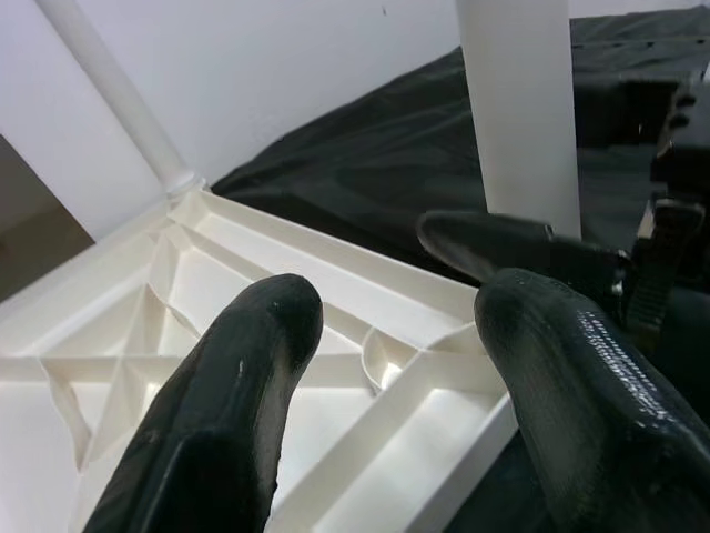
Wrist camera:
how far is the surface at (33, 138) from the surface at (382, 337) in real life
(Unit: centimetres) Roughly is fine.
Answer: 45 cm
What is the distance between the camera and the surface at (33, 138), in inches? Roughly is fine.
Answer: 19 in
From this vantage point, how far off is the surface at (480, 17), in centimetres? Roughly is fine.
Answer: 14 cm
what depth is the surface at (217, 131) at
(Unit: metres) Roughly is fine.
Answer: 0.58 m
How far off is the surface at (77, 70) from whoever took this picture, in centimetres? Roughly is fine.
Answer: 48 cm
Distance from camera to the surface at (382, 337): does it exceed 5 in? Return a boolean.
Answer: true
